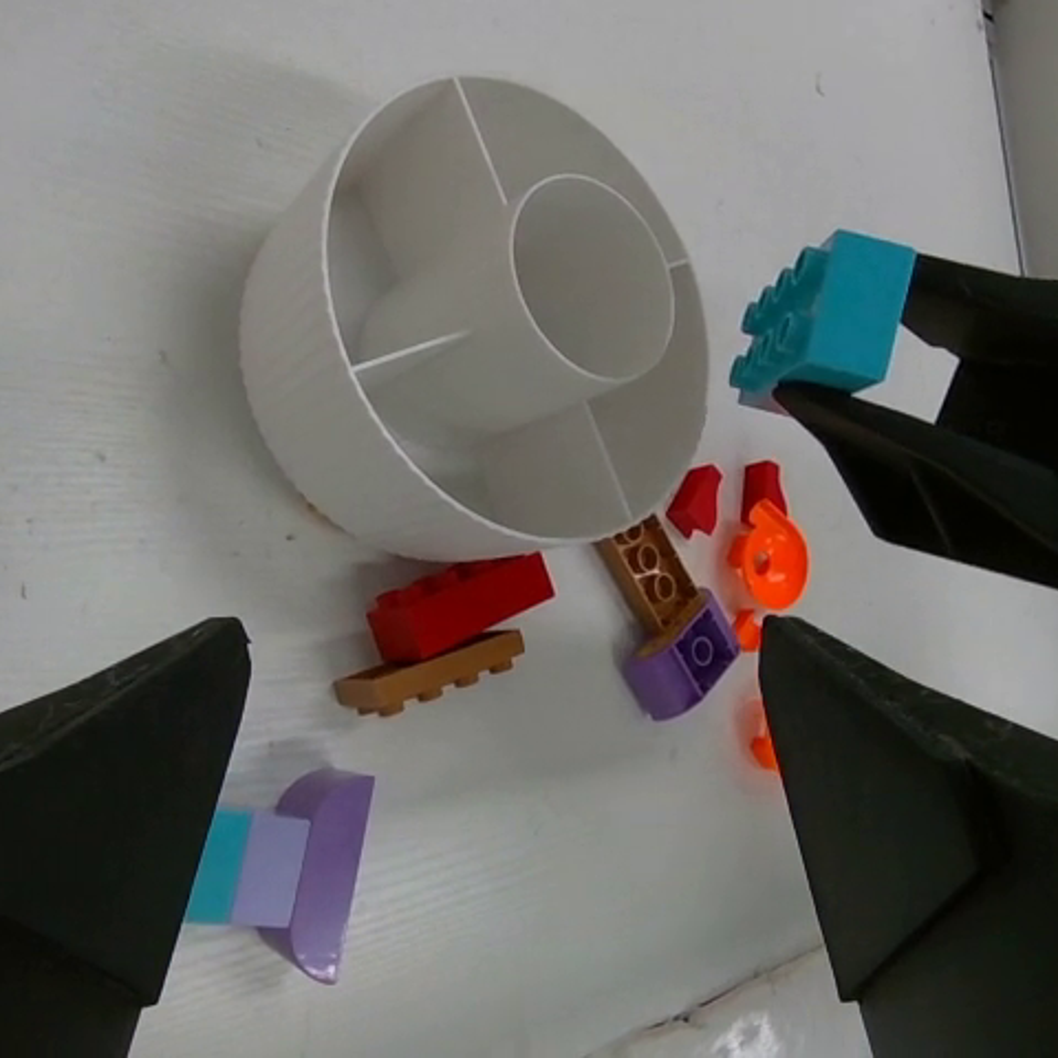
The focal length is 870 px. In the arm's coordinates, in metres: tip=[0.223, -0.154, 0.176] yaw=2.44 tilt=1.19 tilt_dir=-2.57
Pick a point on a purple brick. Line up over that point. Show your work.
Purple brick: at (684, 662)
Spot straight below the gripper: (210, 677)
Offset right in the picture ~ 0.200 m
Offset up in the picture ~ 0.010 m
Picture right, in the arm's axes = (cos(yaw), sin(yaw)) = (cos(2.44), sin(2.44)) = (-0.764, 0.645)
Picture up, in the arm's axes = (-sin(yaw), cos(yaw)) = (-0.645, -0.764)
Move = offset right * picture right + offset up * picture up = 0.200 * (-0.764, 0.645) + 0.010 * (-0.645, -0.764) = (-0.159, 0.121) m
Target = tip + move = (0.223, -0.154) + (-0.159, 0.121) = (0.064, -0.033) m
Length of the move = sqrt((-0.159)**2 + 0.121**2) = 0.200 m
Lined up before the move (within 0.02 m)? 0.200 >= 0.02, so no
